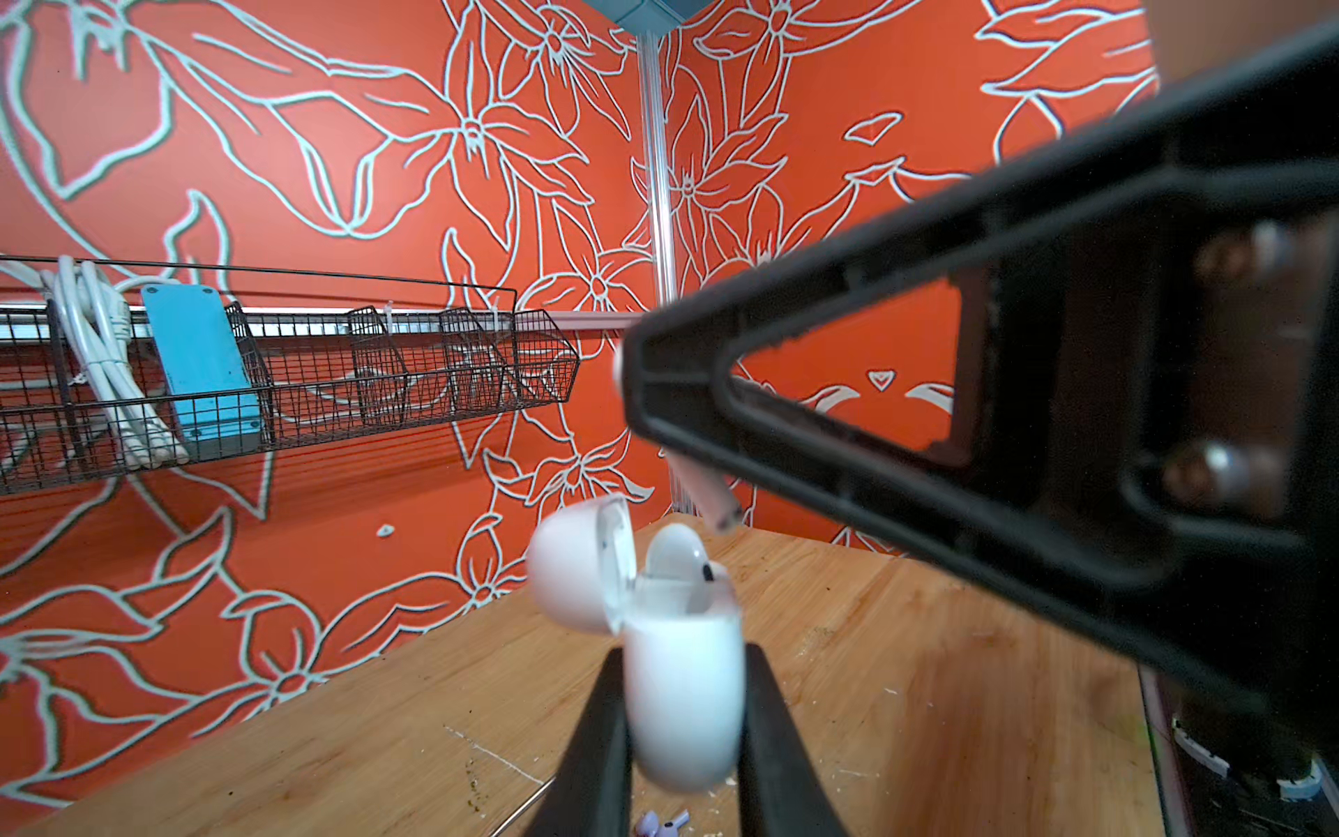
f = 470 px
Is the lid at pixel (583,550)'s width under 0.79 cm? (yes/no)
no
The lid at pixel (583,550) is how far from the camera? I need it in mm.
82 mm
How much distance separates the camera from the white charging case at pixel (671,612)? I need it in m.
0.08 m
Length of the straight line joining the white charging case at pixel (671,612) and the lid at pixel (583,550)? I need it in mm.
18 mm
